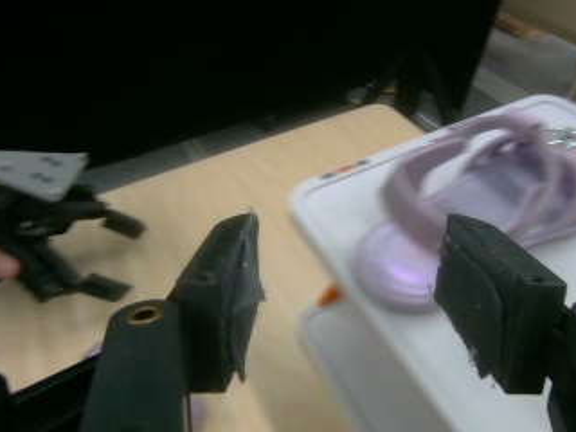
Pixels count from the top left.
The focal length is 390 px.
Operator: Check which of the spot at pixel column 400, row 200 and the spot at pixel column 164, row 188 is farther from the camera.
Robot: The spot at pixel column 164, row 188
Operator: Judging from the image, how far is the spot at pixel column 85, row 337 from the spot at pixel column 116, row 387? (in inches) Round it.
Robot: 15 inches
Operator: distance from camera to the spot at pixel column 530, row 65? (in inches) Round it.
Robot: 75 inches
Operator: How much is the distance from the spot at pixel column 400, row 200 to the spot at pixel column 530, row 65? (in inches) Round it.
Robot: 88 inches
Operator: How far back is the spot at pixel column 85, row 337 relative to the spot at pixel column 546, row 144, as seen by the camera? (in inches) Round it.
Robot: 8 inches
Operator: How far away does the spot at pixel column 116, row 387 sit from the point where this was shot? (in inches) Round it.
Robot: 2 inches
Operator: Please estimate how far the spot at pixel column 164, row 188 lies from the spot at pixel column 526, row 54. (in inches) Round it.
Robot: 87 inches
